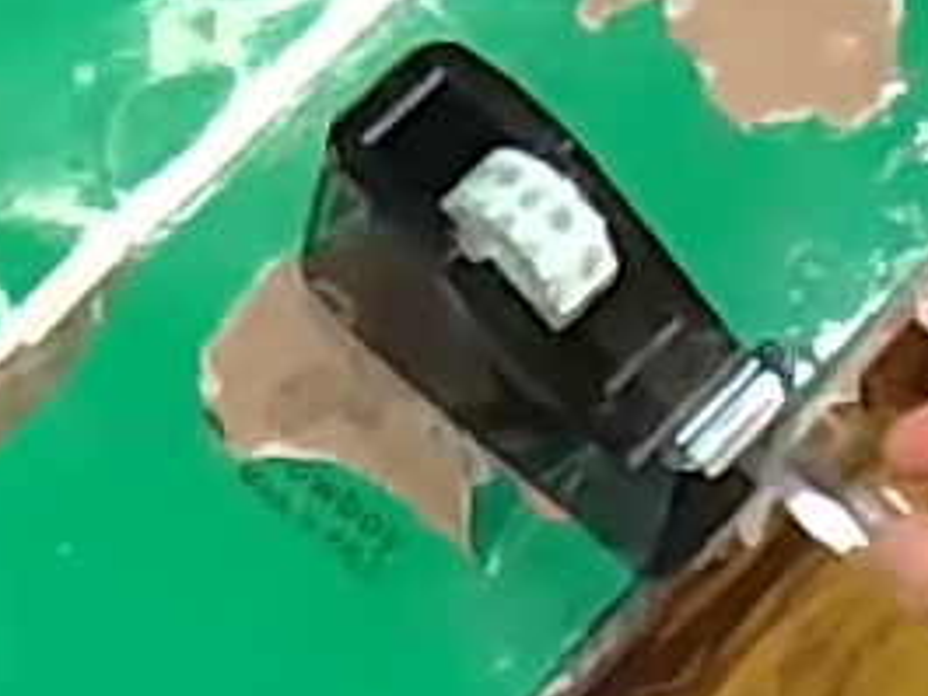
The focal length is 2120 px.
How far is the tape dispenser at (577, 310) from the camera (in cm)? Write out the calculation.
Opposite edges: (345, 109), (741, 508)
Actual span: about 12.6 cm
Apparent span = sqrt((741 - 345)^2 + (508 - 109)^2) = 562 px
Depth = focal length * actual span / apparent span = 2120 * 12.6 / 562 = 47.5 cm
